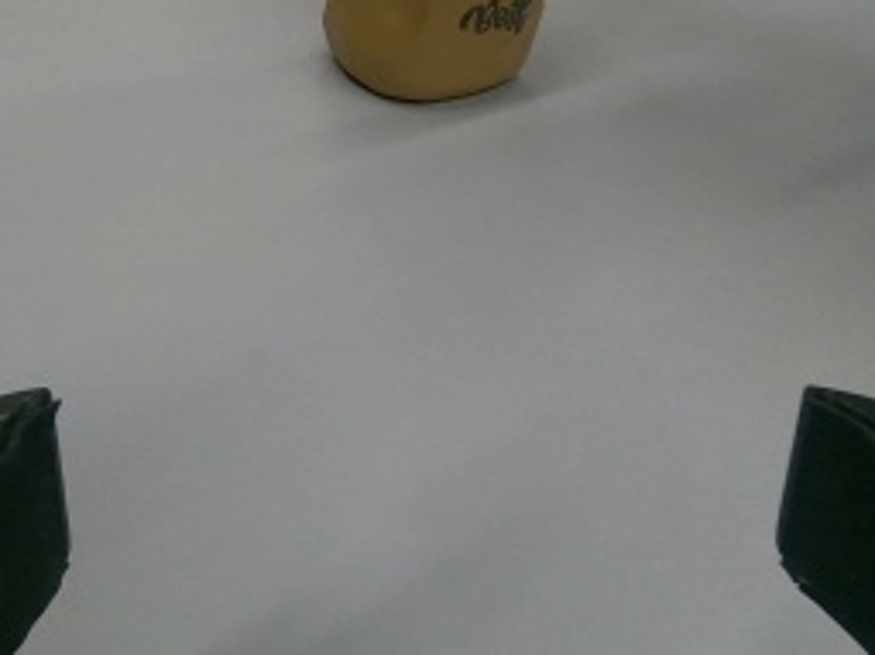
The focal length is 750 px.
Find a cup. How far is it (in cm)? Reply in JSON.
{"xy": [437, 25], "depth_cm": 26.2}
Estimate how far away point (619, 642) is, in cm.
14.2
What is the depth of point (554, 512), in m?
0.162
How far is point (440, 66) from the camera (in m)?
0.273
